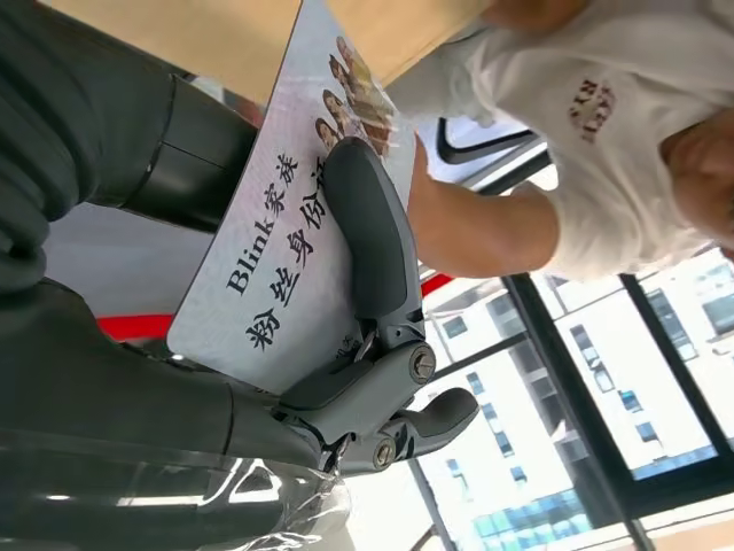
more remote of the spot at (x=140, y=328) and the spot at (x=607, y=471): the spot at (x=607, y=471)
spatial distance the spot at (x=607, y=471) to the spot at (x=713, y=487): 61cm
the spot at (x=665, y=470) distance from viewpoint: 302cm
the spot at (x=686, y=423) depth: 300cm
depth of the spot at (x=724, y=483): 286cm
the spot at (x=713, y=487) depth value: 289cm
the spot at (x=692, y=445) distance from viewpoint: 297cm
